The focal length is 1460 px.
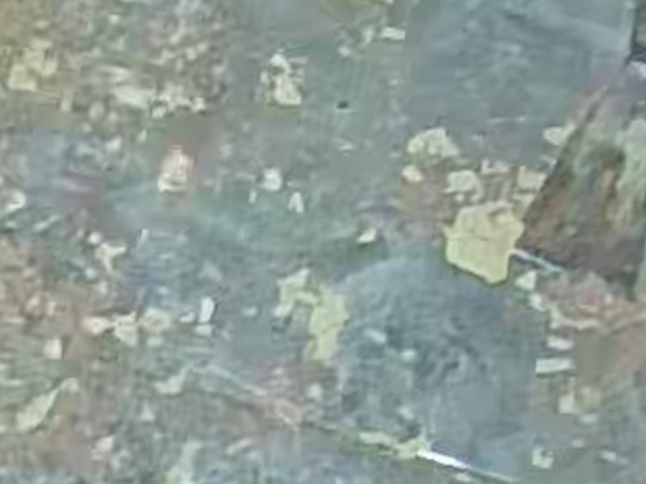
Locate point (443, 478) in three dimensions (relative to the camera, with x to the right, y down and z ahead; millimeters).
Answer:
(42, 82, 500)

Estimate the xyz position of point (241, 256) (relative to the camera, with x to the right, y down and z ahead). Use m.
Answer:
(-0.030, 0.005, 0.530)

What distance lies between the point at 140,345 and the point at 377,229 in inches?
3.81

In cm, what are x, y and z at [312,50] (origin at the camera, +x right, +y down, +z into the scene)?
(-0.4, -7.3, 56.4)

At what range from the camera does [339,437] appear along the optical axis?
50.4cm

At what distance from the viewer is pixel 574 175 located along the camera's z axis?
0.54m

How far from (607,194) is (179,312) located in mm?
163

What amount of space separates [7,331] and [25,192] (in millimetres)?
54

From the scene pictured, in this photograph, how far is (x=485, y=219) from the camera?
53.7 centimetres

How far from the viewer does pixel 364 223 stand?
53.7 centimetres

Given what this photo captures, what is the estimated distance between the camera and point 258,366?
0.51 m

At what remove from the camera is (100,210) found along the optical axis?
53.6 centimetres

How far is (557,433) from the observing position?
0.50 meters

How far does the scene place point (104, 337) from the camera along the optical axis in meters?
0.52

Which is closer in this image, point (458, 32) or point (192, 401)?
point (192, 401)

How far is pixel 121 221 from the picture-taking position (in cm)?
53.5

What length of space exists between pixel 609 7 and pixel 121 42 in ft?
0.62

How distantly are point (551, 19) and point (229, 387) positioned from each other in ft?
0.63

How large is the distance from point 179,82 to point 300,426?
0.474 feet
